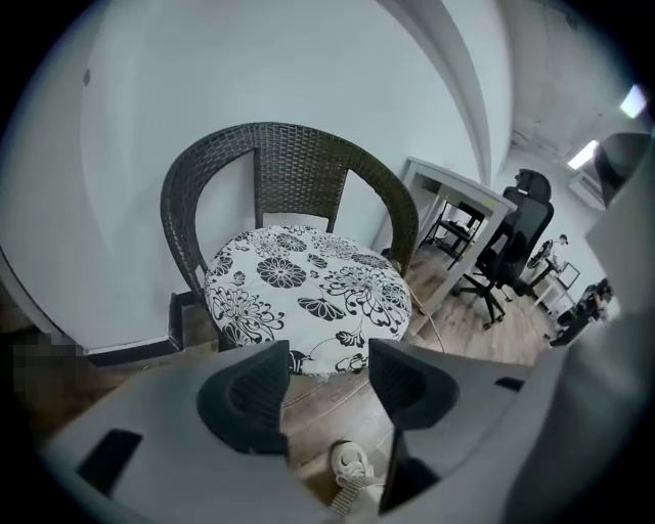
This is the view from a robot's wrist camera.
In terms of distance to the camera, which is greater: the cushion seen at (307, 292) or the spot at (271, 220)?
The spot at (271, 220)
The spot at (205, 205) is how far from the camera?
362 millimetres
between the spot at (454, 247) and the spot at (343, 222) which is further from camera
The spot at (454, 247)
